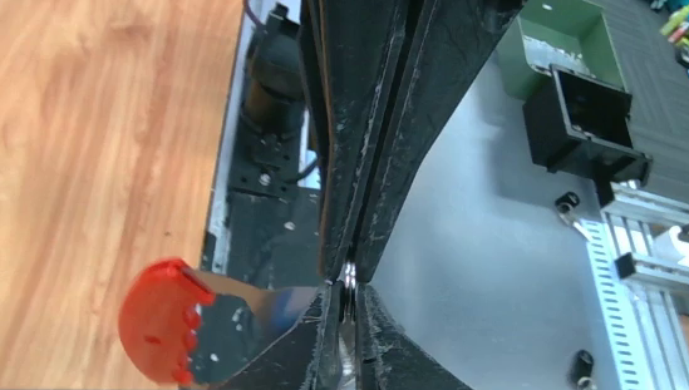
Estimate how far point (353, 68) lies from point (530, 177) in the physical scene. Use millimeters. Return JSON.
=> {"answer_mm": 645}
Give me the direct distance from point (57, 347) to point (436, 172). Use millimeters. Return JSON.
=> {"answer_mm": 435}
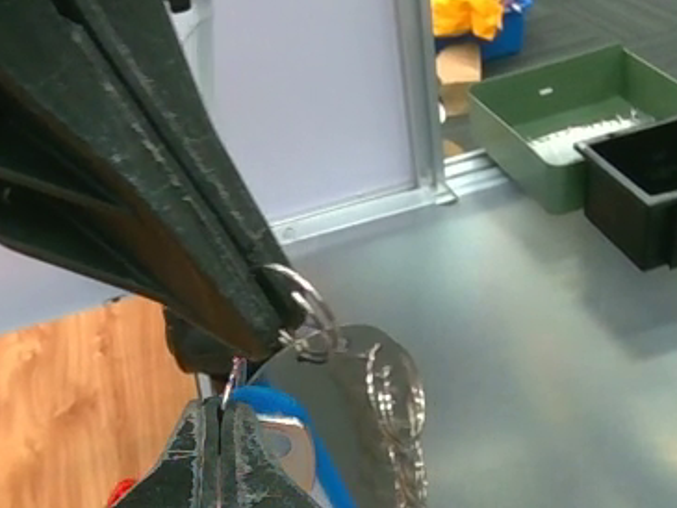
Estimate how far point (412, 178) lies from point (175, 71) in the physical scene. Use millimeters. Return JSON.
=> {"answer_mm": 788}
Give me the direct distance from point (529, 453) to point (505, 6). Use millimeters. Return JSON.
=> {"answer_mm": 2921}
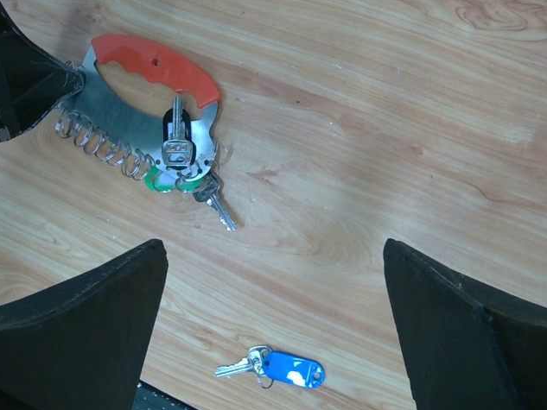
Estimate how far point (513, 220) lies from point (144, 293) in the physical scene. Use millimeters. Return JSON.
=> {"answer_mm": 246}
Give me the direct distance from point (470, 82) to point (295, 334). Use millimeters. Return JSON.
=> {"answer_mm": 222}
